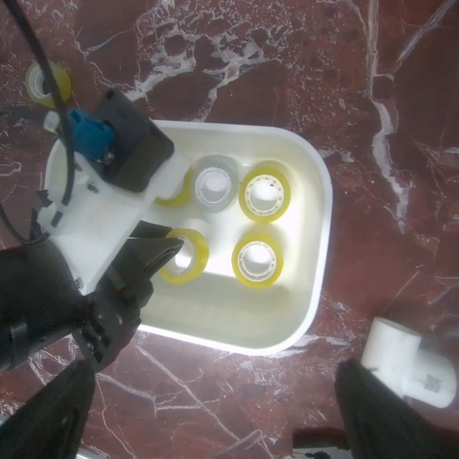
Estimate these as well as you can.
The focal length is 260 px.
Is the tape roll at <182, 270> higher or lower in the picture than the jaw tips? The tape roll at <182, 270> is higher in the picture.
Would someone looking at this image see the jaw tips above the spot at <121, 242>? No.
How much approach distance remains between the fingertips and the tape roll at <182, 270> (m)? It's 0.145m.
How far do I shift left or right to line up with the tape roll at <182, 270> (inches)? Probably 1.2in left.
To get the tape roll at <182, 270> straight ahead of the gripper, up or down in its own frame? It's down in the gripper's frame.
